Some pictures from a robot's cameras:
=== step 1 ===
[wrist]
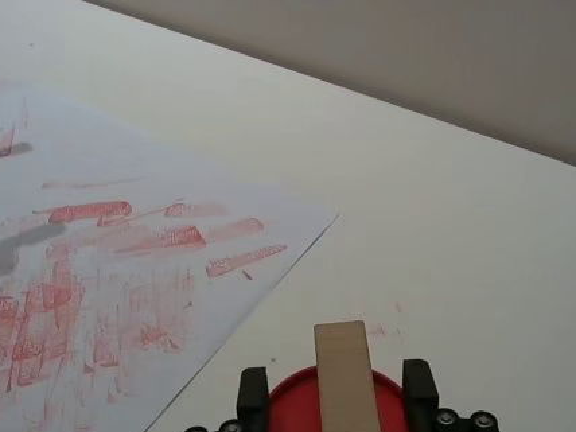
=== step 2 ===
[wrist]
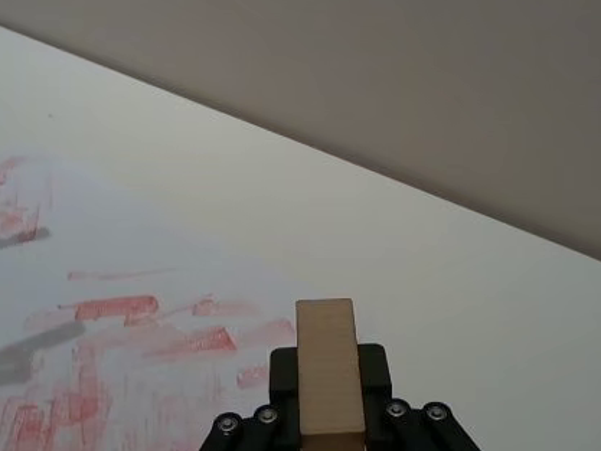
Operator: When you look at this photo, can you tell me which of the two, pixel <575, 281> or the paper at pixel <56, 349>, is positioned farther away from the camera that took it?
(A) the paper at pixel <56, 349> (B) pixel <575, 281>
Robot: B
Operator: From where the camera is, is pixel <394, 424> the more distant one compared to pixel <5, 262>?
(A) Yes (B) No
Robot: B
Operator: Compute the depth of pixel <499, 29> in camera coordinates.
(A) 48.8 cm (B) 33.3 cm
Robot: B
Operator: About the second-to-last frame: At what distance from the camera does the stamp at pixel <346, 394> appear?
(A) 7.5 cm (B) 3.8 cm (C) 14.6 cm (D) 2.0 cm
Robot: C
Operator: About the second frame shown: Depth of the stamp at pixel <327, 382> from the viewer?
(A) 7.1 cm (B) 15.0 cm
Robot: B
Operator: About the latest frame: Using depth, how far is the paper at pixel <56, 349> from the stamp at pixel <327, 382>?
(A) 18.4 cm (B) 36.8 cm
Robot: A
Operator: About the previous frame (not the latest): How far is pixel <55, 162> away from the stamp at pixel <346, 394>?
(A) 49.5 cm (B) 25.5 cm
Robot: B
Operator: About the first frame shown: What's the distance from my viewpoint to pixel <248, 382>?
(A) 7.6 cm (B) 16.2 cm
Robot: B
